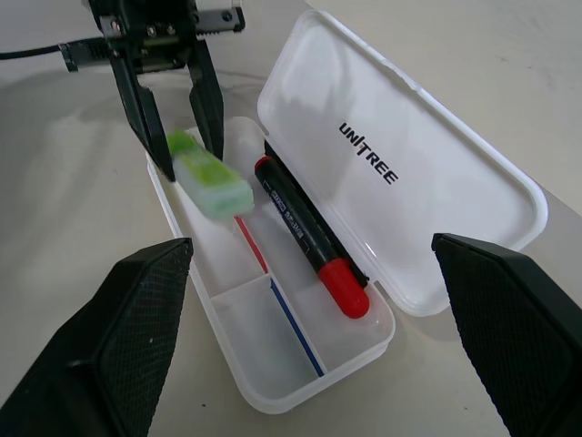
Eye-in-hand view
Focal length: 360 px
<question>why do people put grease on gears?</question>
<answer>grease cuts down friction and wear so the gears run smoothly and last longer.</answer>
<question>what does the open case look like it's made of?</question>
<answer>it looks like it's made of smooth white plastic.</answer>
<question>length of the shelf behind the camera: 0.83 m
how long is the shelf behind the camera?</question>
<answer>the shelf behind the camera is 0.83 m long.</answer>
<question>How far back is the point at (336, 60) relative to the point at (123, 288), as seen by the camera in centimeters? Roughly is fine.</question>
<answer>16 cm</answer>
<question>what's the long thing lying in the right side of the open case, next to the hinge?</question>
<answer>a black and red marker</answer>
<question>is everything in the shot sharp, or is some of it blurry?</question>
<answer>the case and the lettering on its lid are fairly sharp, but the green and white item in the gripper looks a bit blurry.</answer>
